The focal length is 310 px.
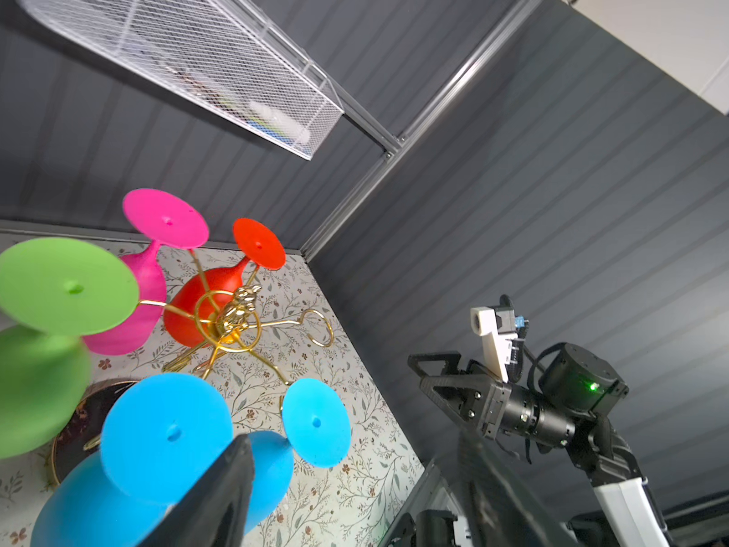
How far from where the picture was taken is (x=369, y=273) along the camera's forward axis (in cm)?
98.7

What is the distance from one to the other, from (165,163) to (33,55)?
21.4 cm

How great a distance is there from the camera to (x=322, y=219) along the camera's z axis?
1034 millimetres

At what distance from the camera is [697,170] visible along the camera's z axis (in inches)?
24.37

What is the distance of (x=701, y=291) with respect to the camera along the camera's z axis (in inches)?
24.20

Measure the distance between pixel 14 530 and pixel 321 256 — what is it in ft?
2.834

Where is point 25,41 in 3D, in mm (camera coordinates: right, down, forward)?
(-407, -260, 355)

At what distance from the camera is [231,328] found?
283 millimetres

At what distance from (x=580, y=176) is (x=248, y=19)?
0.726 meters

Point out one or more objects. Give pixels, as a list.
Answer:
- sixth ring (320,329)

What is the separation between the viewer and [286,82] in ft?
1.528

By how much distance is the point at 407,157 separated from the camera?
0.927 meters

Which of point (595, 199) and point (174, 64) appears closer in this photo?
point (174, 64)

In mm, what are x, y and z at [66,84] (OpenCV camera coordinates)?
(-406, -241, 405)

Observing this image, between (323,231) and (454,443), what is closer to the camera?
(454,443)

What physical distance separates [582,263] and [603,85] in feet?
1.213

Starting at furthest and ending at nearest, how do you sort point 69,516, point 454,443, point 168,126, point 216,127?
1. point 454,443
2. point 216,127
3. point 168,126
4. point 69,516

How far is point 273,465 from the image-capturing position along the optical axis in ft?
0.964
